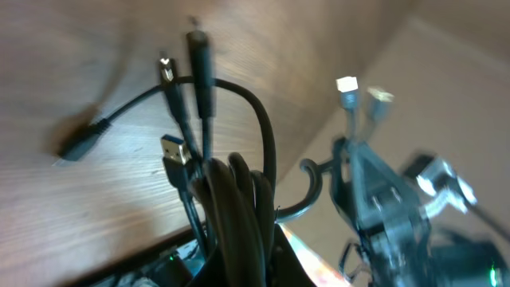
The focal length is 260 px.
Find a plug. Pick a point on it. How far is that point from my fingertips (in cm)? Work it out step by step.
Where the fingertips would meet: pixel (252, 235), depth ≈ 9.5 cm
Plug: pixel (78, 143), depth ≈ 21.0 cm
Ahead = object depth − fingertip depth = 21.0 − 9.5 = 11.5 cm
Right of the fingertips ≈ -14.4 cm
Down from the fingertips ≈ -3.5 cm
Straight-line distance = √(ahead² + right² + down²) = √(11.5² + (-14.4)² + (-3.5)²) = 18.8 cm
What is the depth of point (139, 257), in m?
0.44
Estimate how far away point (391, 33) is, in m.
0.73
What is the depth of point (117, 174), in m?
0.27
